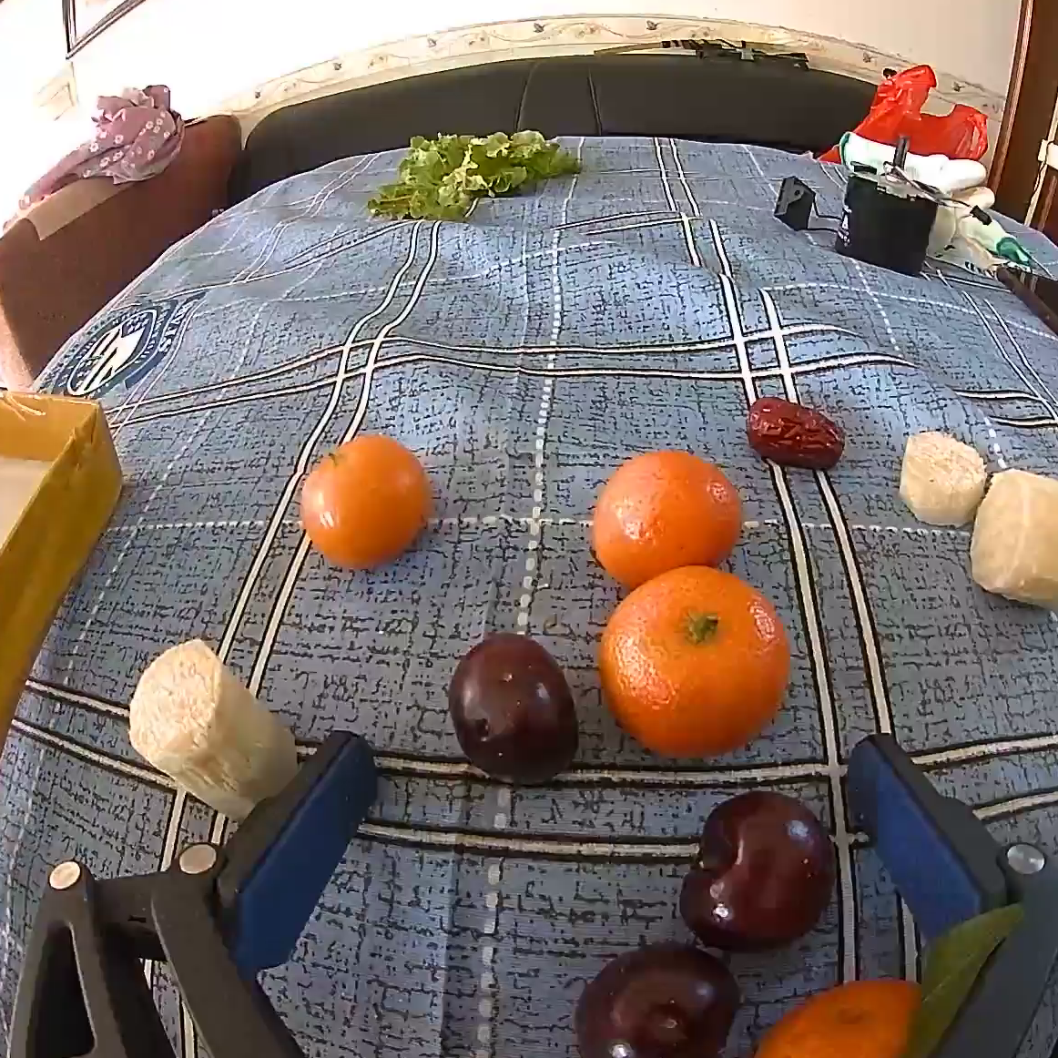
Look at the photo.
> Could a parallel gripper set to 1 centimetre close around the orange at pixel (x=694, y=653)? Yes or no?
No
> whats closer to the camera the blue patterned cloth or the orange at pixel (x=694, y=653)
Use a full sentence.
Comparing how far the blue patterned cloth and the orange at pixel (x=694, y=653) are from the camera, the nearer is the orange.
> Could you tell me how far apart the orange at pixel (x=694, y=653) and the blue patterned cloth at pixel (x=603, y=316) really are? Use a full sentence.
The orange at pixel (x=694, y=653) and the blue patterned cloth at pixel (x=603, y=316) are 16.3 centimetres apart.
